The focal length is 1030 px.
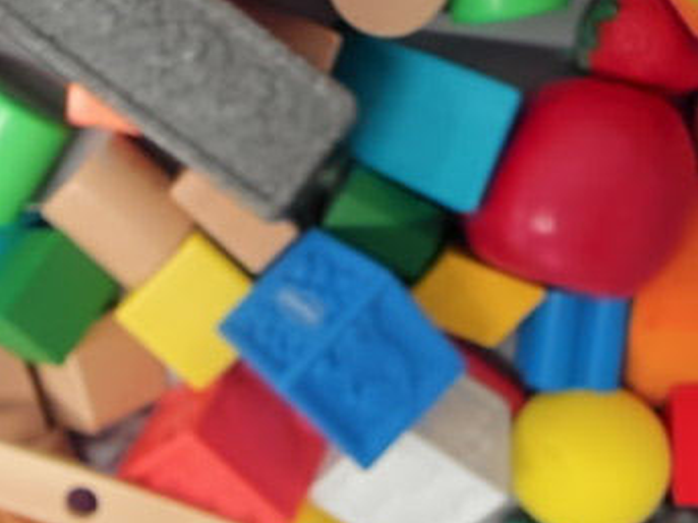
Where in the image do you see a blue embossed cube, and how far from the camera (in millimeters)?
(342,338), 347 millimeters

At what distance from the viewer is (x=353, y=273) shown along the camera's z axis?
1.174 ft

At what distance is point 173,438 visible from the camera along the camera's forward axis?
0.376 meters

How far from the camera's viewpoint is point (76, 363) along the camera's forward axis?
0.402m

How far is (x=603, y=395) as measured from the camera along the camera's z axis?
0.415m

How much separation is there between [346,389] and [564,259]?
86mm

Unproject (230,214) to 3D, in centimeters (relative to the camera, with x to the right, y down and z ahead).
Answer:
(-4.3, -1.7, 37.4)

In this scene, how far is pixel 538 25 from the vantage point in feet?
1.316

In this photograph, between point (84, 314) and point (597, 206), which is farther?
point (84, 314)

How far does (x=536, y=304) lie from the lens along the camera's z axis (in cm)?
39.9

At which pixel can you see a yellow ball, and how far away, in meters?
[591,462], 0.405 meters

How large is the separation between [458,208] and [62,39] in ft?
0.483

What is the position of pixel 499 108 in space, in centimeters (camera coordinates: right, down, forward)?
(5.1, -5.2, 35.8)

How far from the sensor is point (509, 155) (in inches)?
14.25

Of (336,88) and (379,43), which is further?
(379,43)

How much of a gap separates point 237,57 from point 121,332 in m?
0.132

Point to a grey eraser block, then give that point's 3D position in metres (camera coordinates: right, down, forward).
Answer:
[161, 39], at (-0.062, -0.073, 0.340)

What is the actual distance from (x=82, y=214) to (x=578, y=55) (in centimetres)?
19.0

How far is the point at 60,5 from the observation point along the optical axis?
1.113ft
